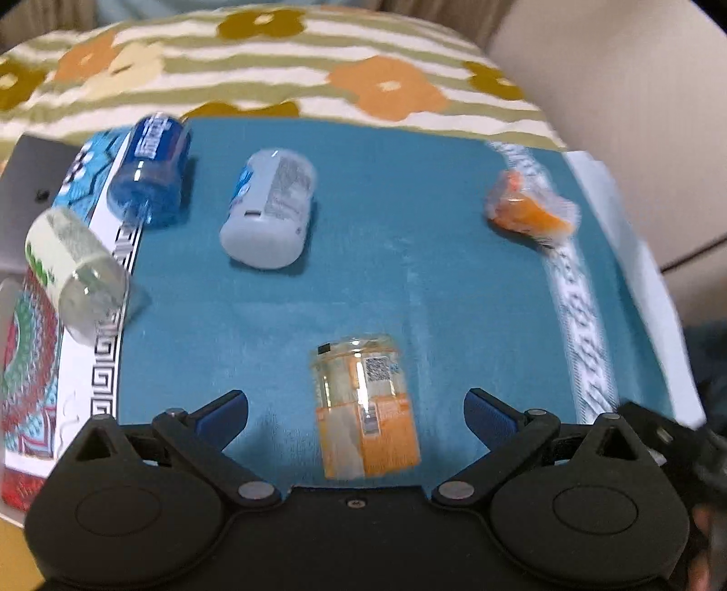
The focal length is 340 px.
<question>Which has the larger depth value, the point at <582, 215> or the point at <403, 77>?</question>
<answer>the point at <403, 77></answer>
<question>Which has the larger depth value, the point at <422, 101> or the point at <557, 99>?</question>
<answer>the point at <557, 99></answer>
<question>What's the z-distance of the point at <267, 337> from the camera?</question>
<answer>approx. 0.237 metres</answer>
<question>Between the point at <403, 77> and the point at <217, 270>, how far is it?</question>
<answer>approx. 0.735 metres</answer>
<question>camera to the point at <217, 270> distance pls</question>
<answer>approx. 0.246 metres</answer>
